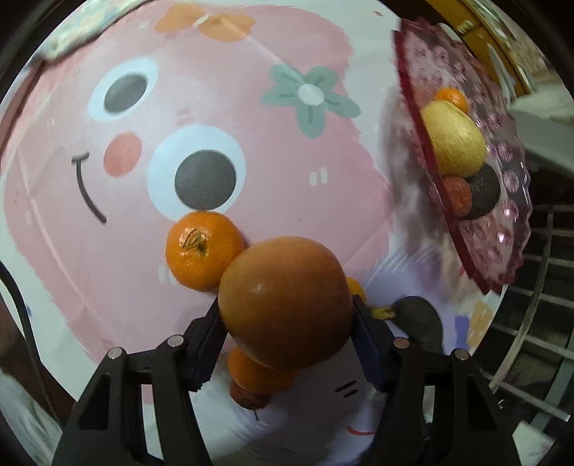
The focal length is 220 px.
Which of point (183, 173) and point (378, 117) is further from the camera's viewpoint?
point (378, 117)

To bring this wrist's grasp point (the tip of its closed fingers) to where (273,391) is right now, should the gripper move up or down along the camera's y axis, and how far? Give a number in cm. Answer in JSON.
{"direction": "down", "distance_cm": 5.4}

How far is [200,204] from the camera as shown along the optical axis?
0.431 feet

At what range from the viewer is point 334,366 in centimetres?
16.4

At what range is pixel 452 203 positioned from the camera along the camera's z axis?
123 millimetres

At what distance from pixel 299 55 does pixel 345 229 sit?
153 millimetres

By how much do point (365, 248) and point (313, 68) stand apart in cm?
15.4

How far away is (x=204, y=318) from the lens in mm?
92

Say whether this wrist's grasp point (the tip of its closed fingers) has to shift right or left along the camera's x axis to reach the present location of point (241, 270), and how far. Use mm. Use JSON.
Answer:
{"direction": "left", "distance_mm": 18}

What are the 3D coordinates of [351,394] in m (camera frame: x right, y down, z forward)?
(0.065, 0.149, 0.173)

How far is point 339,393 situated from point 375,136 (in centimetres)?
23.0

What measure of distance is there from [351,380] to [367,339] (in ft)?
0.422

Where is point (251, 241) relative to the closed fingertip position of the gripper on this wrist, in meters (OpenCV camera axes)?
(-0.022, -0.036, 0.010)

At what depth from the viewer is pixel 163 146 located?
0.122 metres

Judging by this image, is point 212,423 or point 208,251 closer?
point 208,251

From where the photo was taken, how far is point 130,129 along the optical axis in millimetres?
114

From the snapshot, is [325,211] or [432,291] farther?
[432,291]

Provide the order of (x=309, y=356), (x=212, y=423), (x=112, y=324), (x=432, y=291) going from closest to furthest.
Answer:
1. (x=309, y=356)
2. (x=112, y=324)
3. (x=212, y=423)
4. (x=432, y=291)

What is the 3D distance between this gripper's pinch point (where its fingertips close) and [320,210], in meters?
0.065

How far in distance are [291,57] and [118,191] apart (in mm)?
168

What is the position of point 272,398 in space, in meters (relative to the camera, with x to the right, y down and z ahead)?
(-0.012, 0.132, 0.154)

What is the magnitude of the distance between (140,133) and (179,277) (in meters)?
0.106

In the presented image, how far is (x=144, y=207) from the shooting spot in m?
0.123

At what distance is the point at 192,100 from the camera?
0.402ft

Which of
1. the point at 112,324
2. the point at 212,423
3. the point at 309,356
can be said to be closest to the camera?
the point at 309,356

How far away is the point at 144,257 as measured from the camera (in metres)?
0.125

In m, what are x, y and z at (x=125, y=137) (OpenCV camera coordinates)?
(-0.115, -0.075, 0.113)
